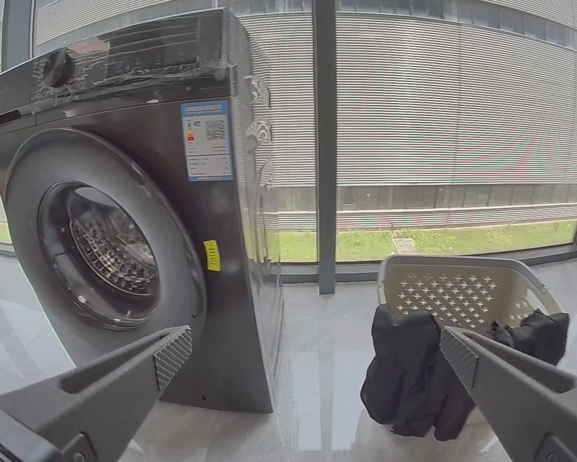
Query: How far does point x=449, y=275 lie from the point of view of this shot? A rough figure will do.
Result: 0.61 m
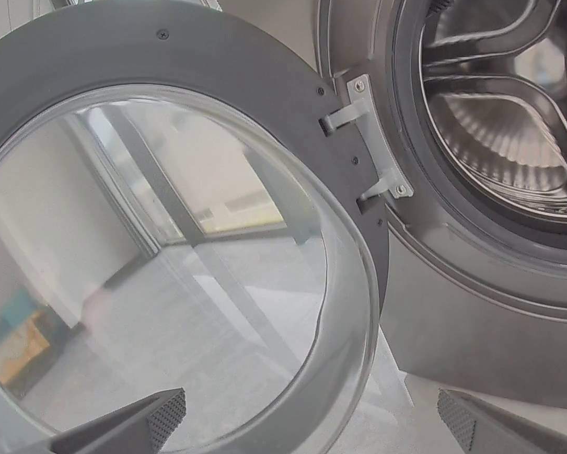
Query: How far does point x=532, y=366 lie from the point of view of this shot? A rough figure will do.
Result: 0.25 m
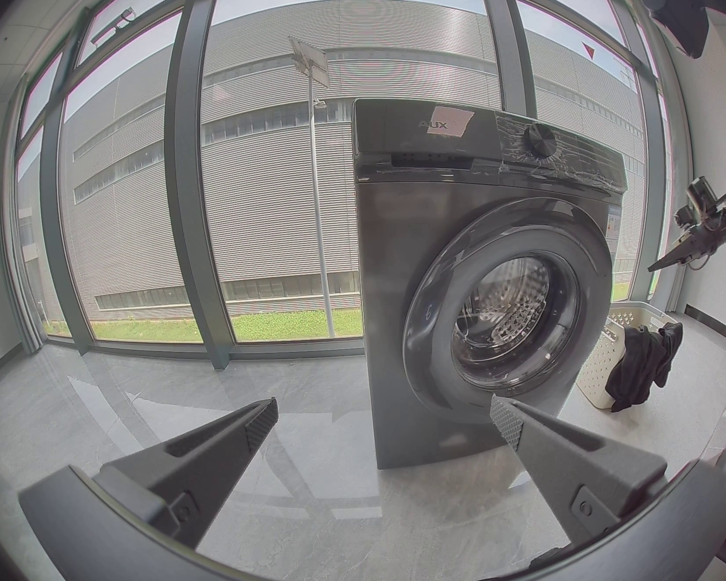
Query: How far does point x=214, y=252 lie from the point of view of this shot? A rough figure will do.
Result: 0.98 m
